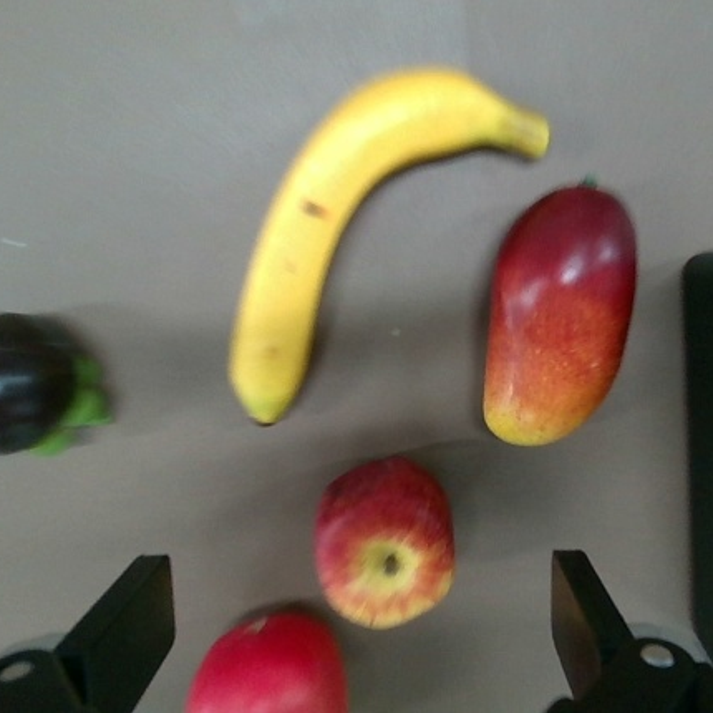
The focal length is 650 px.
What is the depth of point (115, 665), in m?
0.120
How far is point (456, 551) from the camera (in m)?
0.348
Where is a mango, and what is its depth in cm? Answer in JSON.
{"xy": [559, 317], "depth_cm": 26.8}
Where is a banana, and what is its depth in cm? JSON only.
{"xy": [334, 218], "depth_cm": 27.6}
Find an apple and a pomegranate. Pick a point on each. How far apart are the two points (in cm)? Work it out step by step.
Apple: pixel (387, 541), depth ≈ 27.8 cm
Pomegranate: pixel (264, 667), depth ≈ 29.6 cm
Difference in the image plane ≈ 8.7 cm
Depth difference = 29.6 - 27.8 = 1.8 cm
Distance = √(difference in the image plane² + depth difference²) = √(8.7² + 1.8²) = 8.9 cm
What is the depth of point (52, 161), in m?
0.298
